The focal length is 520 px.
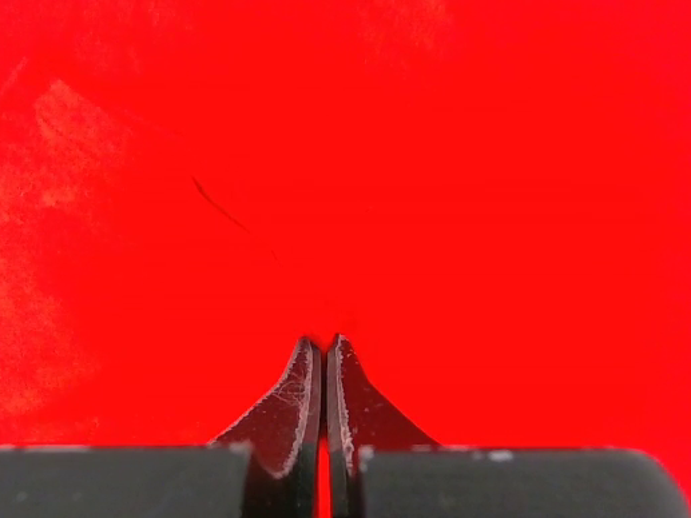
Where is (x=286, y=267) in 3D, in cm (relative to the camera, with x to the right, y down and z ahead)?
(-2.0, 0.3, 17.3)

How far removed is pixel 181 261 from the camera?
172mm

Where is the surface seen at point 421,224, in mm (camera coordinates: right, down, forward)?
(25, -11, 176)

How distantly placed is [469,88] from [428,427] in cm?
11.5

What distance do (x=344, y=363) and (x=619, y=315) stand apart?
11.0 cm

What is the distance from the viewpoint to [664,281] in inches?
7.04

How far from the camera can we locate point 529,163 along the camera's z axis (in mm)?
178

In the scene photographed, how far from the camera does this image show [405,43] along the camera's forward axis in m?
0.18

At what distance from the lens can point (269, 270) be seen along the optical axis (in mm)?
173

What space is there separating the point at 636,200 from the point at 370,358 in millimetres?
105

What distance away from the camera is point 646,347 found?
178mm

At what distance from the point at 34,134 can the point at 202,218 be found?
0.06m

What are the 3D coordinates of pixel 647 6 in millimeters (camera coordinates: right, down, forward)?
(102, -85, 180)

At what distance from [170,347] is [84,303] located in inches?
1.25

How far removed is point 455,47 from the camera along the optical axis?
17.7 cm

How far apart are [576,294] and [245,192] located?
0.382 feet

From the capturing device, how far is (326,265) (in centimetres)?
17.4

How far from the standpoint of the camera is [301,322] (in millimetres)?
173
